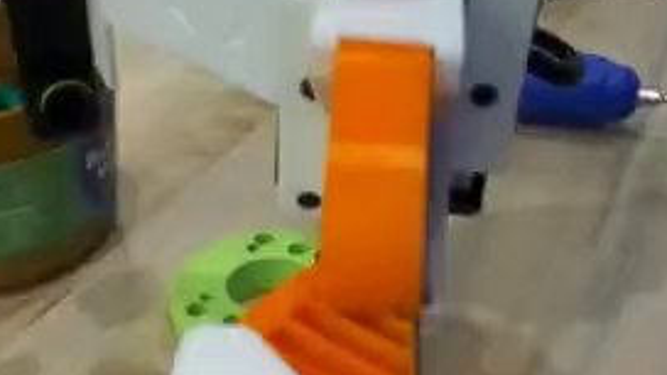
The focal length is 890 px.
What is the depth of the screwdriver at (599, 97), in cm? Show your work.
Real size ≈ 4.3 cm
Opposite edges: (599, 57), (599, 126)
Size in pixels = 126 − 57 = 69 px
Distance from the camera = focal length × real size / size in pixels = 890 × 4.3 / 69 = 55.5 cm
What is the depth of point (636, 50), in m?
0.682
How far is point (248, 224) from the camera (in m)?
0.484
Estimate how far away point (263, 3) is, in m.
0.265
